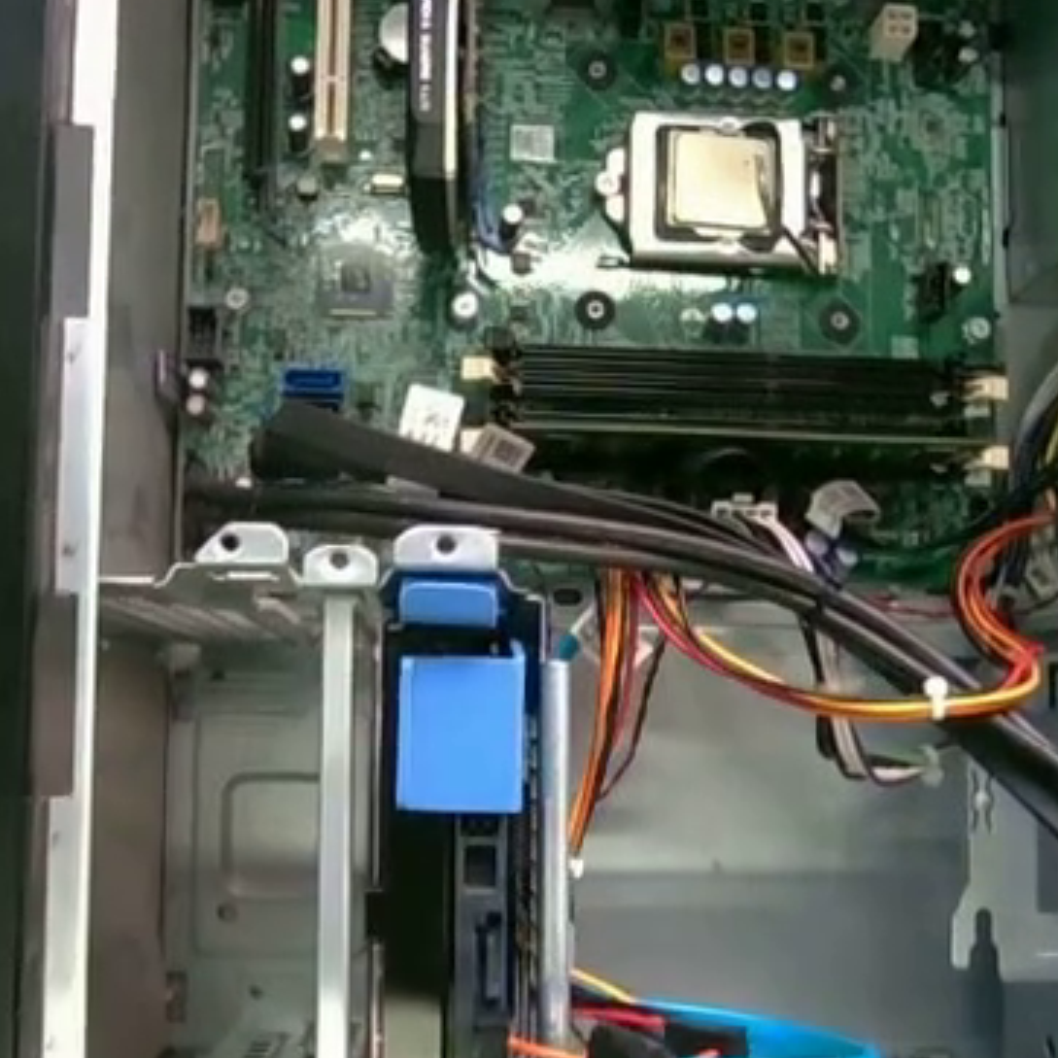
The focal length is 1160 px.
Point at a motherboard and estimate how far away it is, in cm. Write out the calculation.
Location: (625, 217)
Edges: (187, 225), (992, 225)
Apparent size = 992 − 187 = 805 px
Physical size ≈ 24.4 cm
Distance from the camera = focal length × physical size ÷ apparent size = 1160 × 24.4 ÷ 805 = 35.2 cm
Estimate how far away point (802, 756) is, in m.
0.358
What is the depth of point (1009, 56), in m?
0.363
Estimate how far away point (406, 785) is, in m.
0.191
